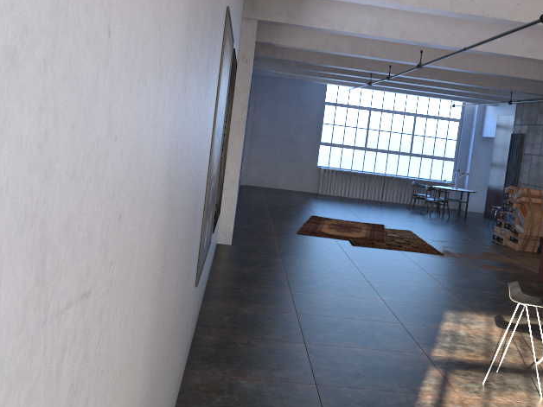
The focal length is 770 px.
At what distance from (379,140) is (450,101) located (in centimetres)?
273

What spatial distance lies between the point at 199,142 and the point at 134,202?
93.6 inches

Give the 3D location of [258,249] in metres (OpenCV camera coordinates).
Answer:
(-0.20, 0.70, 11.84)

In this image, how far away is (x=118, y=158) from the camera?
1568 millimetres

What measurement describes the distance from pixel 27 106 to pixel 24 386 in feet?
1.24

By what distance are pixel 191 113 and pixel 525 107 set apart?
16.1 m

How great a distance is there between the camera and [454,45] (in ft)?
38.3

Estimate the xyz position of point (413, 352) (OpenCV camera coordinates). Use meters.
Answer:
(1.28, 1.35, 6.84)

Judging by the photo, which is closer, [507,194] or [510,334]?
[510,334]

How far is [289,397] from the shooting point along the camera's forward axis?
211 inches

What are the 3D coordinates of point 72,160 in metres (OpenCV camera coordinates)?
(-0.29, -0.06, 1.15)

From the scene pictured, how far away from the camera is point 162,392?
3693 millimetres

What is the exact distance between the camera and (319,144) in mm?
24861

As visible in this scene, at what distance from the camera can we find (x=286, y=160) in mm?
24877

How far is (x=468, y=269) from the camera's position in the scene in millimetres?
12210

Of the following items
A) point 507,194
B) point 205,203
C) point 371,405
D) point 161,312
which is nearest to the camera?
point 161,312

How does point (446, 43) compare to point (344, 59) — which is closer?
point (446, 43)

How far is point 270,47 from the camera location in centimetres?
1724

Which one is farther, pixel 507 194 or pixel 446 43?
pixel 507 194

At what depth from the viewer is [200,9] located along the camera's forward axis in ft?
10.5

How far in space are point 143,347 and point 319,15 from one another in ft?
31.9

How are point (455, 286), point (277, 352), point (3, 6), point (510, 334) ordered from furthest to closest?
point (455, 286) > point (510, 334) > point (277, 352) > point (3, 6)

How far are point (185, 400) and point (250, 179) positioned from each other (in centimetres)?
1990
